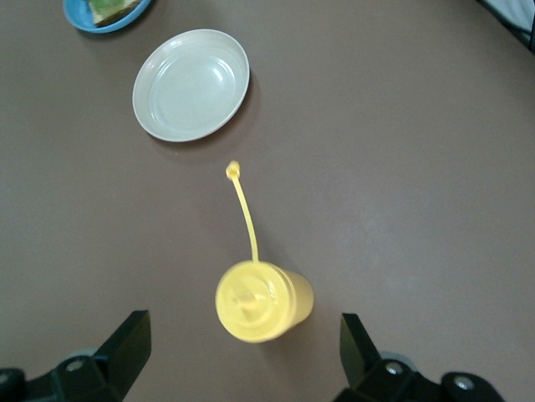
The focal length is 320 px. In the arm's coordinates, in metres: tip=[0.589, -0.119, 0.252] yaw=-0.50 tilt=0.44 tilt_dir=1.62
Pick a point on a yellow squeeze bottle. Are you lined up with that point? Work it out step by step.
Yellow squeeze bottle: at (262, 299)
Where the gripper would land: (281, 309)
Error right in the picture ≈ -0.013 m
Error up in the picture ≈ 0.007 m
Picture right, in the arm's axes = (cos(yaw), sin(yaw)) = (cos(-0.50), sin(-0.50)) = (0.878, -0.479)
Picture up, in the arm's axes = (-sin(yaw), cos(yaw)) = (0.479, 0.878)
Move = error right × picture right + error up × picture up = -0.013 × (0.878, -0.479) + 0.007 × (0.479, 0.878) = (-0.008, 0.012) m
New position = tip + move = (0.589, -0.119) + (-0.008, 0.012) = (0.581, -0.107) m
Distance to move = √((-0.008)² + 0.012²) = 0.014 m
Lined up (within 0.02 m)? 0.014 < 0.02, so yes
